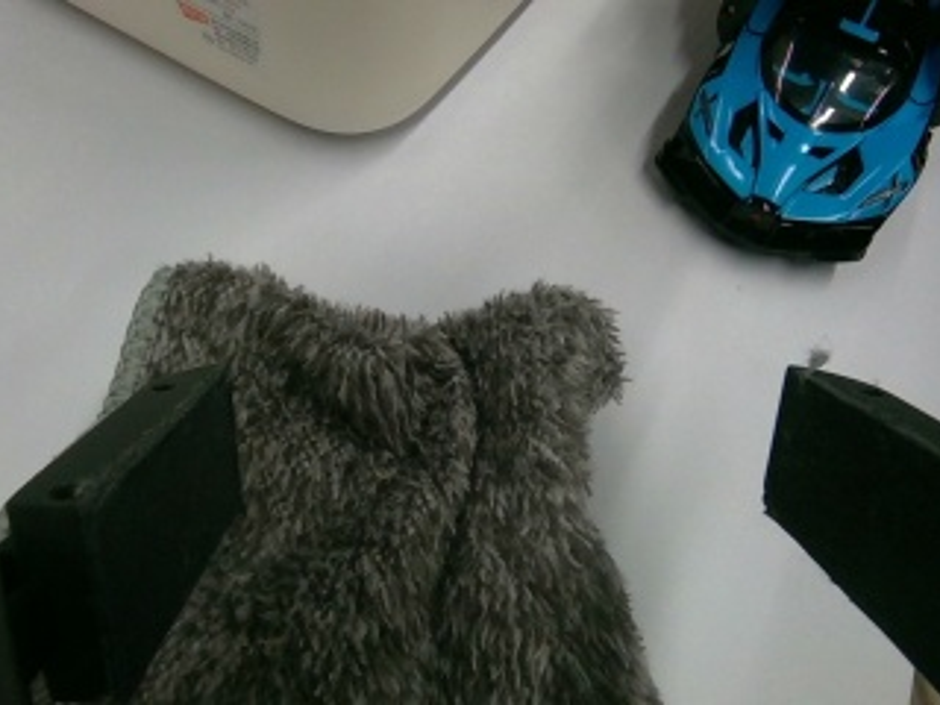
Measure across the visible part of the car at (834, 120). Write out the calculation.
Actual span ≈ 6.6 cm
Edges: (701, 88), (926, 143)
Span in the image = sqrt((926 - 701)^2 + (143 - 88)^2) = 232 px
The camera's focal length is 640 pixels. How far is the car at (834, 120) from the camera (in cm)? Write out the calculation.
Distance from the camera = focal length * actual span / span in the image = 640 * 6.6 / 232 = 18.2 cm
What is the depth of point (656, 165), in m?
0.210
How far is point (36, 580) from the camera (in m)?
0.061
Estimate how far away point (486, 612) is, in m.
0.107
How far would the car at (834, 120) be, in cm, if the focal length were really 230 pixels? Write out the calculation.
Distance from the camera = focal length * actual span / span in the image = 230 * 6.6 / 232 = 6.5 cm
